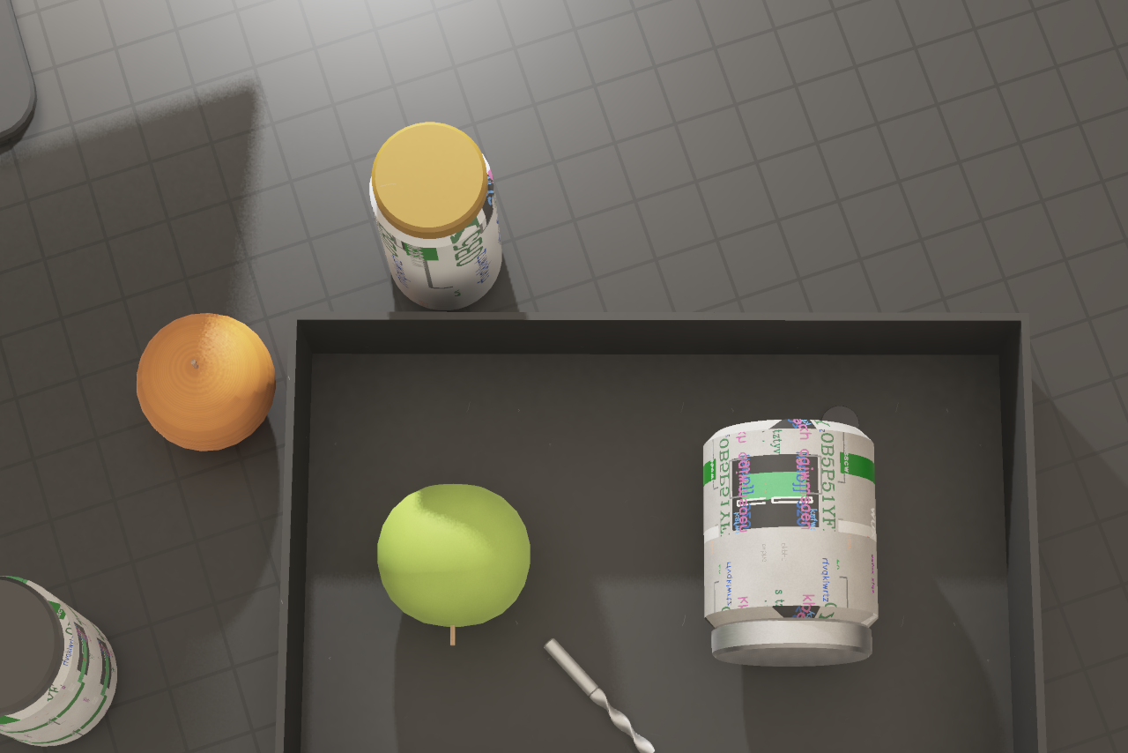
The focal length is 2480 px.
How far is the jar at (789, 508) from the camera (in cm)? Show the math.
Real size ≈ 12.8 cm
Endpoints: (789, 419), (791, 665)
Size in the image = sqrt((791 - 789)^2 + (665 - 419)^2) = 246 px
Distance from the camera = focal length * real size / size in the image = 2480 * 12.8 / 246 = 129.0 cm
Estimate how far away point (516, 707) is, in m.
1.299
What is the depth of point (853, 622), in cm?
123.6
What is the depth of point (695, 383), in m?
1.339
